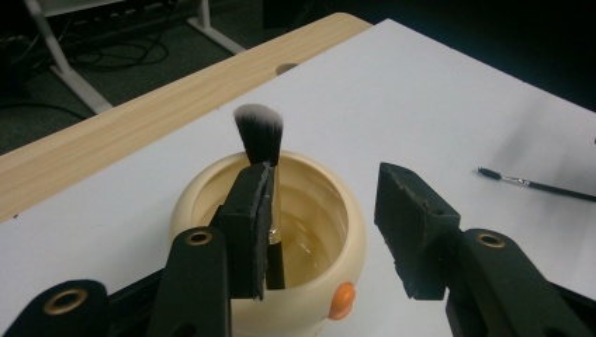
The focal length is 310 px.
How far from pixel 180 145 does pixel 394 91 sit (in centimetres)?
28.3

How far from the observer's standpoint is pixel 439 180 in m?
0.322

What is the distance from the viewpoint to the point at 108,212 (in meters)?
0.248

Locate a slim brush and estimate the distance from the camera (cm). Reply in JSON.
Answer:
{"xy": [533, 184], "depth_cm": 33.0}

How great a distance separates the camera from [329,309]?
0.450 ft

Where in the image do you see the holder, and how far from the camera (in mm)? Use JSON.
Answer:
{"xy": [309, 232], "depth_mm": 232}

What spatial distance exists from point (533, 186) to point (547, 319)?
0.357m

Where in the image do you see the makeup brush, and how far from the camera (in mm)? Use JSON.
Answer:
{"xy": [260, 141], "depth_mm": 160}

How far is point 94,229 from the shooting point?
0.780ft

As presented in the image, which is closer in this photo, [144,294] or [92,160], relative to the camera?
[144,294]

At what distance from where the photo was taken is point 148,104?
1.207 feet

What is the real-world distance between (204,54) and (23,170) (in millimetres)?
1486

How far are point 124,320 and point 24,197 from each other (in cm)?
29.8

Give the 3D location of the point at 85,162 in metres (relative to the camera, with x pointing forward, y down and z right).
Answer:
(0.304, -0.007, -0.214)

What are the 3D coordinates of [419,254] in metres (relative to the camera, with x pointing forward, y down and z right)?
(0.076, 0.022, 0.030)

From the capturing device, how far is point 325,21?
0.568 meters

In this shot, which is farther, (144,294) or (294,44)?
(294,44)

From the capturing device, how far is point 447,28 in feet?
2.031

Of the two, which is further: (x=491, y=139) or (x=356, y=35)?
(x=356, y=35)

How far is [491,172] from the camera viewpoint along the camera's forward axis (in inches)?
12.98
